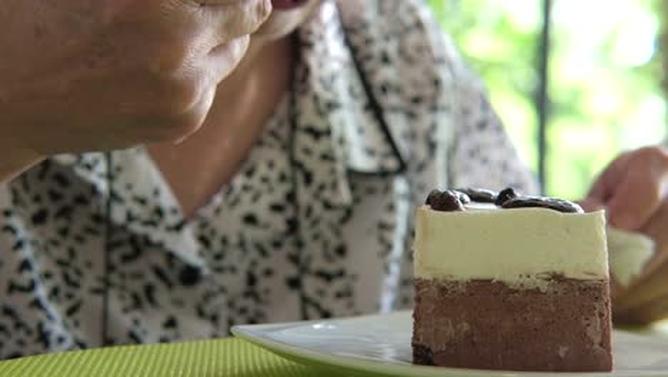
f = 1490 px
**Question:** Report the depth value at the chocolate mousse cake at column 510, row 283.
a: 0.300 m b: 0.460 m
**Answer:** b

**Question:** What depth does the camera see the brown cake layer at column 513, row 326 at?
a: 0.290 m b: 0.117 m c: 0.184 m d: 0.456 m
**Answer:** d

**Question:** What's the camera's distance to the white cream layer at column 510, row 244?
a: 1.825 m b: 0.232 m c: 0.461 m d: 0.917 m
**Answer:** c

**Question:** What is the range offset of pixel column 658, row 267 behind pixel column 153, row 127?
a: 0.290 m b: 0.622 m c: 0.063 m d: 0.135 m
**Answer:** d

**Question:** how far is the white cream layer at column 510, row 244 from the brown cake layer at column 513, row 326 in real life
a: 0.025 m b: 0.015 m c: 0.005 m d: 0.009 m
**Answer:** a

